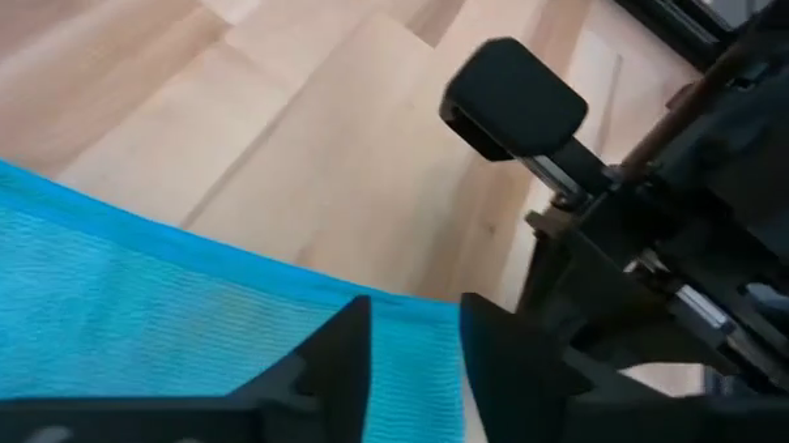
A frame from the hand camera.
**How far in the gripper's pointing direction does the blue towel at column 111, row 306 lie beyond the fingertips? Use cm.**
I'd say 2.8 centimetres.

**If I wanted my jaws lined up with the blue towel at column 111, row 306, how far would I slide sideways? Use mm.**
It's 99 millimetres left.

